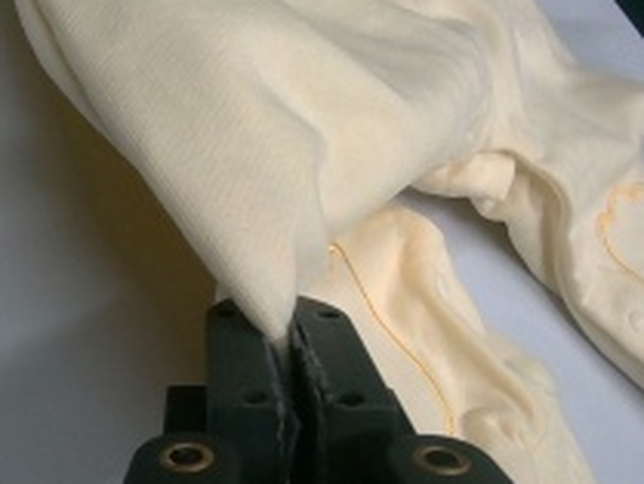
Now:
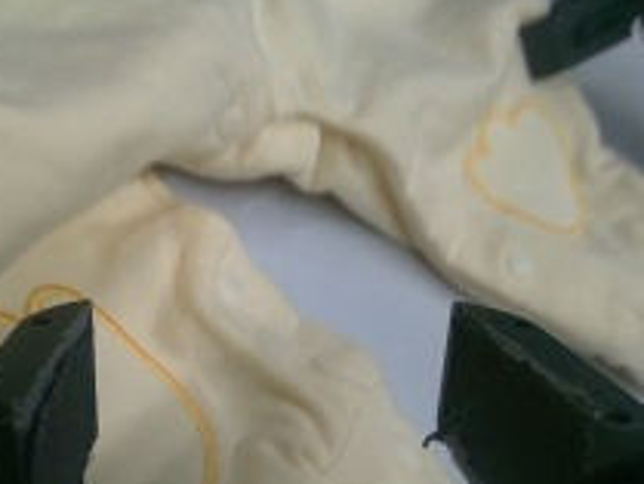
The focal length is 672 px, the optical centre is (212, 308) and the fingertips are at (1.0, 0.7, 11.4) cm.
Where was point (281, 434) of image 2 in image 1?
[501, 414]
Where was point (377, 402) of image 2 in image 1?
[556, 409]
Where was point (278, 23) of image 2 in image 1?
[498, 67]
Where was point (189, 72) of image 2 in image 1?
[469, 94]
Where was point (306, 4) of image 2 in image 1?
[513, 56]
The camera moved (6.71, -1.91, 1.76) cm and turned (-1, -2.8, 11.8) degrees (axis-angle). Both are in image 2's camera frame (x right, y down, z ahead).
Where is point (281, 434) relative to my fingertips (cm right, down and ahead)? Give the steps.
In image 1: (501, 414)
Lens distortion: small
Without the rotation = (501, 414) rotated by (1, 2.8, -11.8) degrees = (555, 338)
Parallax in x = 555 − 281 = 274 px
Pixels from centre = 555 − 212 = 343 px
Depth = (focal length × move right − pixels from centre × move ahead) / parallax = (672 × 6.71 − 343 × 1.76) / 274 = (4509.12 − 603.68) / 274 = 3905.44 / 274 = 14.3 cm
Right of the camera = (x − centre x) × depth / focal length = (281 − 212) × 14.3 / 672 = 1.5 cm
Down from the camera = (y − centre y) × depth / focal length = (434 − 308) × 14.3 / 672 = 2.7 cm
Offset = (right, down, depth) − fingertips = (1.5, 2.7, 14.3) − (1.0, 0.7, 11.4) = (0.5, 2.0, 2.9) cm
Between the fingers? no
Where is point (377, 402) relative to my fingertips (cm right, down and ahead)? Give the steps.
In image 1: (556, 409)
Lens distortion: small
Without the rotation = (556, 409) rotated by (1, 2.8, -11.8) degrees = (610, 322)
Parallax in x = 610 − 377 = 233 px
Pixels from centre = 610 − 212 = 398 px
Depth = (focal length × move right − pixels from centre × move ahead) / parallax = (672 × 6.71 − 398 × 1.76) / 233 = (4509.12 − 700.48) / 233 = 3808.64 / 233 = 16.3 cm
Right of the camera = (x − centre x) × depth / focal length = (377 − 212) × 16.3 / 672 = 4.0 cm
Down from the camera = (y − centre y) × depth / focal length = (402 − 308) × 16.3 / 672 = 2.3 cm
Offset = (right, down, depth) − fingertips = (4.0, 2.3, 16.3) − (1.0, 0.7, 11.4) = (3.0, 1.6, 4.9) cm
Between the fingers? no
